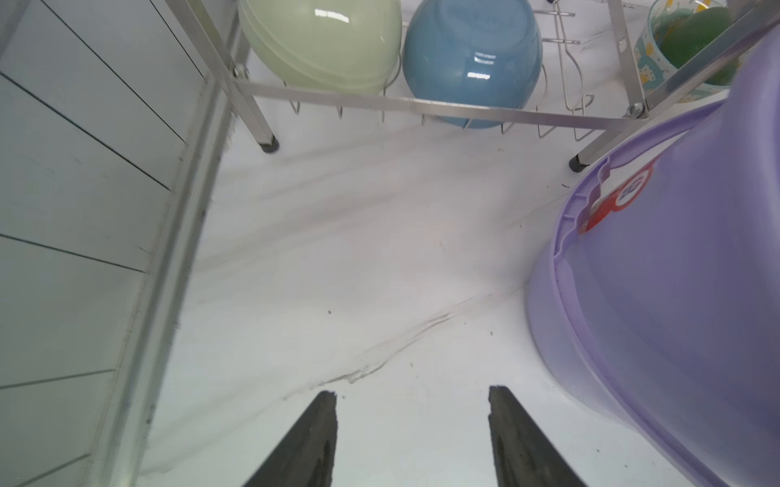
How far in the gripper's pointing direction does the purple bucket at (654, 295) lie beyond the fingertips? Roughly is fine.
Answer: 4 cm.
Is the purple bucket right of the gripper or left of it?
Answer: Right.
